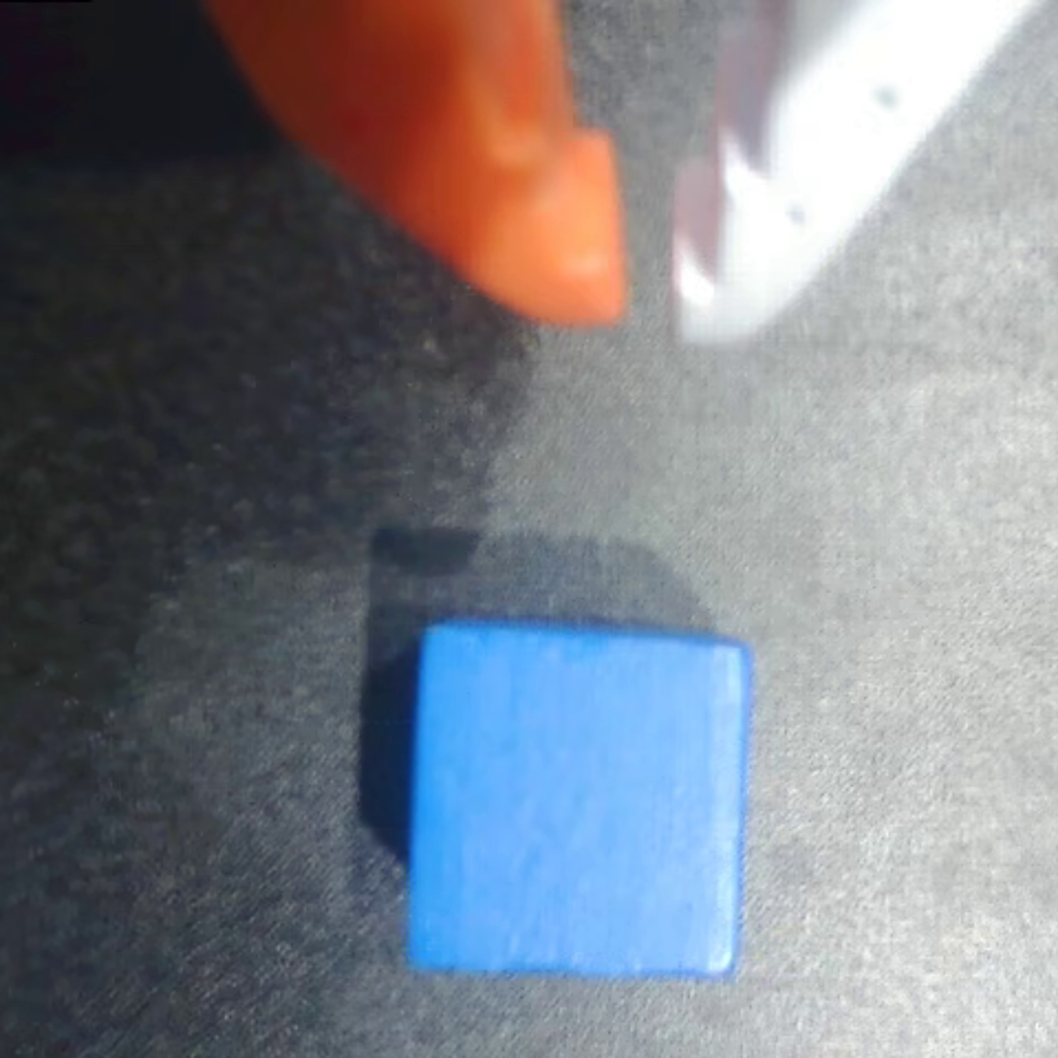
distance camera to the blue cube ... 12.5cm.
gripper opening for the blue cube ... 2.9cm.
